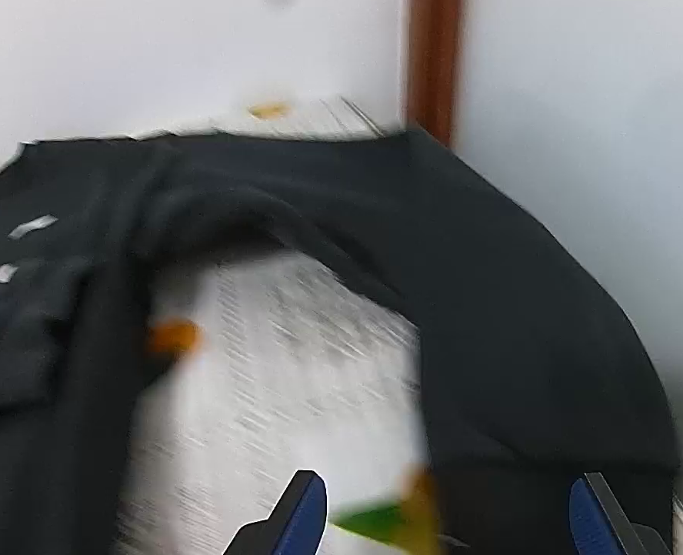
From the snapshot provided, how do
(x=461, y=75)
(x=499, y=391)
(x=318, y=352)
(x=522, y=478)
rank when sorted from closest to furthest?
(x=522, y=478), (x=499, y=391), (x=318, y=352), (x=461, y=75)

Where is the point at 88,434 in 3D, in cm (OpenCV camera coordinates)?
(-10.0, 5.4, 15.8)

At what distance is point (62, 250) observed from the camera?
0.967ft

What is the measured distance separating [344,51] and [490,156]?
8.26 inches

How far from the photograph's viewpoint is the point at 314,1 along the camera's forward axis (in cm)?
46.8

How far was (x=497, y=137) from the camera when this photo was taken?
0.451 meters

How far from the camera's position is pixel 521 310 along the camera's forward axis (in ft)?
0.669

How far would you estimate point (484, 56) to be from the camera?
0.437m

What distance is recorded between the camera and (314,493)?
0.101 meters

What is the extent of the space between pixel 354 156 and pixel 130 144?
24.3cm

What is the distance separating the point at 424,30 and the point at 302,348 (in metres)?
0.418

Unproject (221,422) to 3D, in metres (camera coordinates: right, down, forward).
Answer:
(-0.053, 0.059, 0.193)

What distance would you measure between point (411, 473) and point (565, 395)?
2.72 inches

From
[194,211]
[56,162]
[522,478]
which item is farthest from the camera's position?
[56,162]

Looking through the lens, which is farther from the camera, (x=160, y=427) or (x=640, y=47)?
(x=640, y=47)

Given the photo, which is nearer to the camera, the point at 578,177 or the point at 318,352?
the point at 318,352

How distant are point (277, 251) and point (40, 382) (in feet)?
0.508

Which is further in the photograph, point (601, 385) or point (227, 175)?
point (227, 175)

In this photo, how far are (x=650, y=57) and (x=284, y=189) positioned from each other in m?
0.247

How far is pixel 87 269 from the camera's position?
0.242 metres

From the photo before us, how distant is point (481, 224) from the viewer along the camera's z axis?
24.4 cm

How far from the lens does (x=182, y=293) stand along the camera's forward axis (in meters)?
0.264

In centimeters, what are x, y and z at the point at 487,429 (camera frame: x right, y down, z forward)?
(5.4, 5.7, 16.6)
